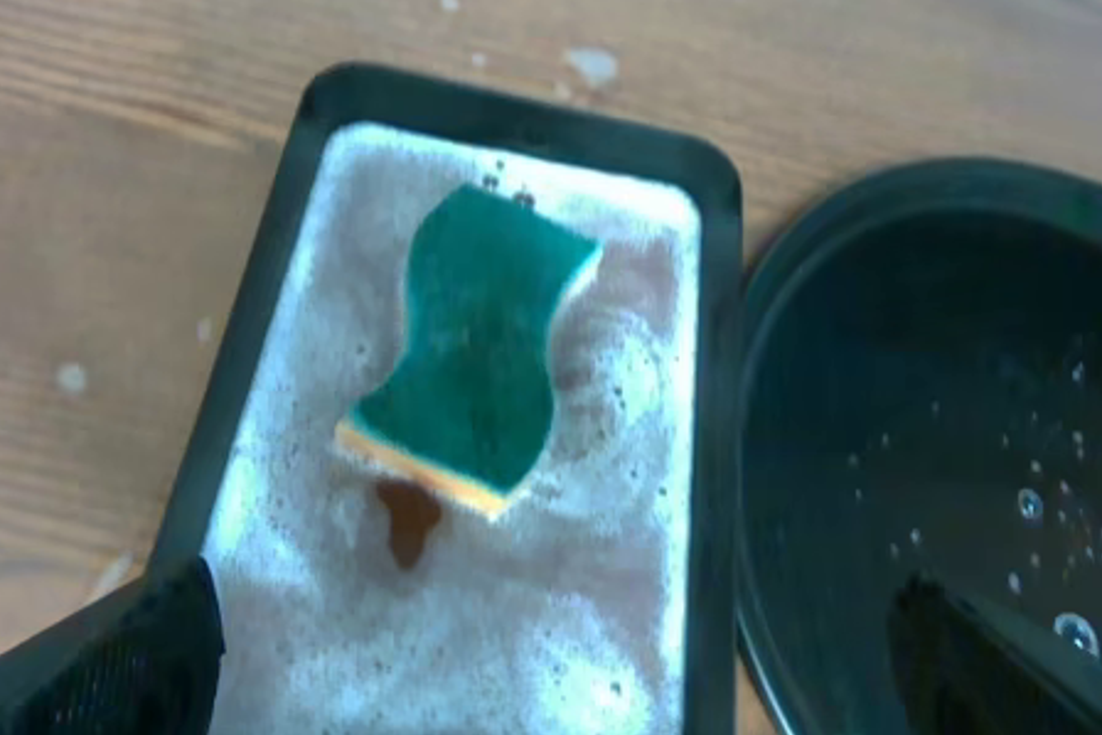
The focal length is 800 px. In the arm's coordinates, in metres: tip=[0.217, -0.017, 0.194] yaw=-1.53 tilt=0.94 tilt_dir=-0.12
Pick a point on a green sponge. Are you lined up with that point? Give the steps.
Green sponge: pixel (478, 347)
Going straight down, the gripper lands at: (429, 684)
Offset right in the image ≈ 0.008 m
Offset up in the image ≈ 0.114 m
Image right, in the arm's axes = (cos(yaw), sin(yaw)) = (cos(-1.53), sin(-1.53)) = (0.041, -0.999)
Image up, in the arm's axes = (-sin(yaw), cos(yaw)) = (0.999, 0.041)
Move = offset right * image right + offset up * image up = 0.008 * (0.041, -0.999) + 0.114 * (0.999, 0.041) = (0.114, -0.003) m
Goal = tip + move = (0.217, -0.017) + (0.114, -0.003) = (0.331, -0.020) m
Distance to move = sqrt(0.114^2 + (-0.003)^2) = 0.114 m
Lined up (within 0.02 m)? 0.114 >= 0.02, so no
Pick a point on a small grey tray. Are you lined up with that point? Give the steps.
Small grey tray: pixel (257, 310)
Going straight down, the gripper lands at: (429, 684)
Offset right in the image ≈ -0.077 m
Offset up in the image ≈ 0.130 m
Image right, in the arm's axes = (cos(yaw), sin(yaw)) = (cos(-1.53), sin(-1.53)) = (0.041, -0.999)
Image up, in the arm's axes = (-sin(yaw), cos(yaw)) = (0.999, 0.041)
Move = offset right * image right + offset up * image up = -0.077 * (0.041, -0.999) + 0.130 * (0.999, 0.041) = (0.127, 0.082) m
Goal = tip + move = (0.217, -0.017) + (0.127, 0.082) = (0.344, 0.065) m
Distance to move = sqrt(0.127^2 + 0.082^2) = 0.151 m
Lined up (within 0.02 m)? 0.151 >= 0.02, so no
